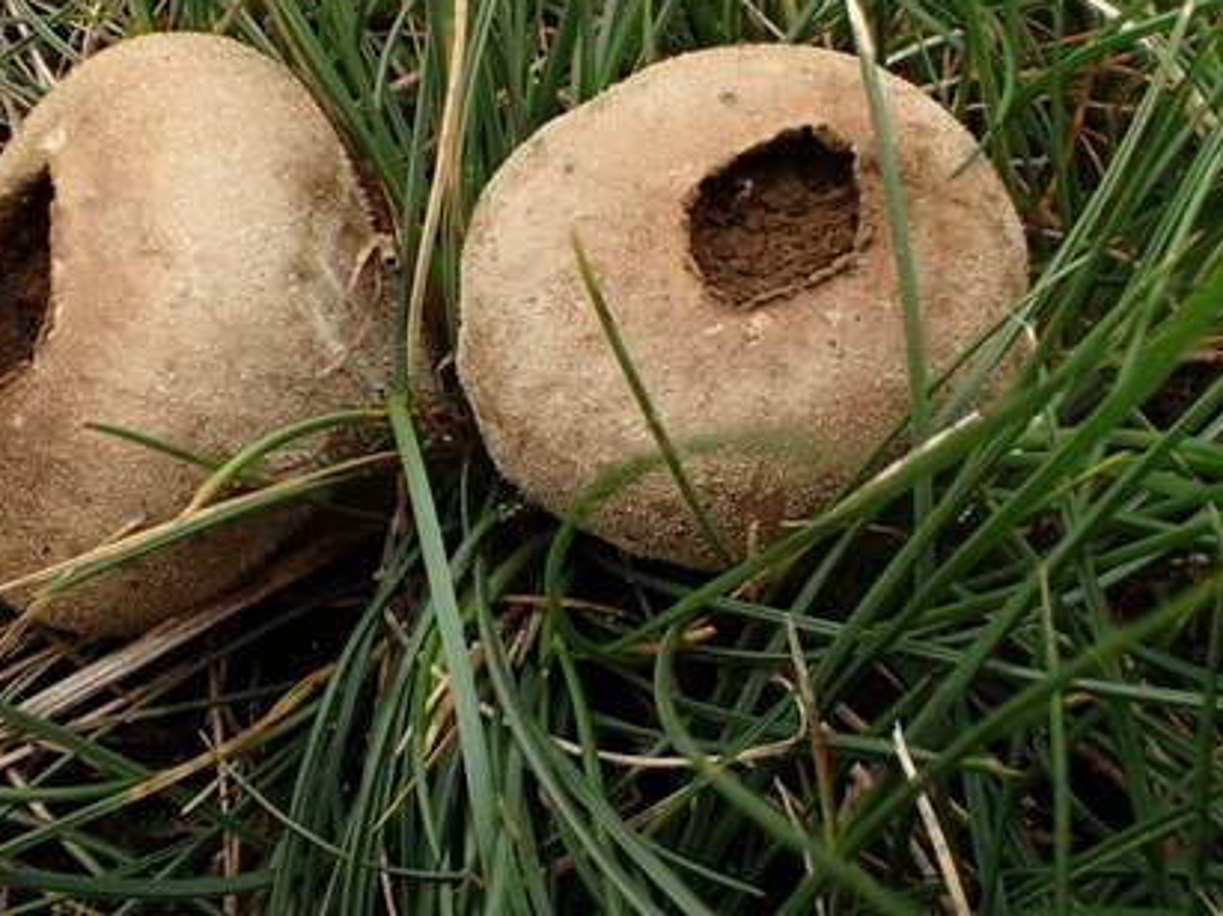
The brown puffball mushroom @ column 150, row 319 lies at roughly 16.2 cm from the camera.
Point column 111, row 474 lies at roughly 16.5 cm from the camera.
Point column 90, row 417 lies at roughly 16.4 cm from the camera.
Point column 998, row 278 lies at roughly 16.0 cm from the camera.
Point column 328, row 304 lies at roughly 16.9 cm from the camera.
